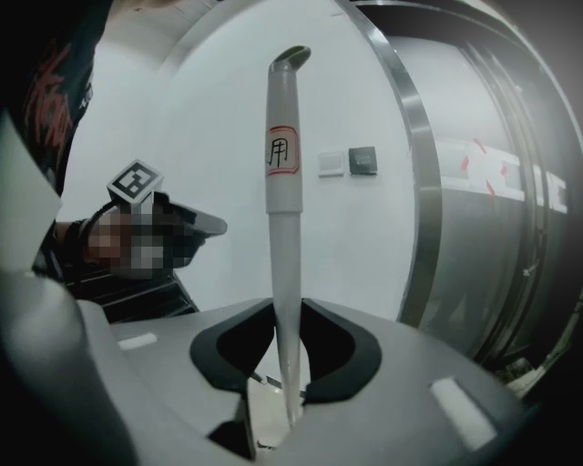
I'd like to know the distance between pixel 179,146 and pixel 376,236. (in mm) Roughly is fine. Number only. 1452
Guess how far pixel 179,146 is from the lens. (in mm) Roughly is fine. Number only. 833
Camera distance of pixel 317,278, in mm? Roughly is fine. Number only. 490
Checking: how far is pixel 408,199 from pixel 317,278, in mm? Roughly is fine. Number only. 407
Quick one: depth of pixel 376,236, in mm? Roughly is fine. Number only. 396
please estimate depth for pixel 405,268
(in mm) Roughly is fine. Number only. 362
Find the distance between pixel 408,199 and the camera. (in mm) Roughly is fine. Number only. 343
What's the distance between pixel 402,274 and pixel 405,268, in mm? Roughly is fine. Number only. 24
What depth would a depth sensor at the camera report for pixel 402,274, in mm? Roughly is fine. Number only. 368
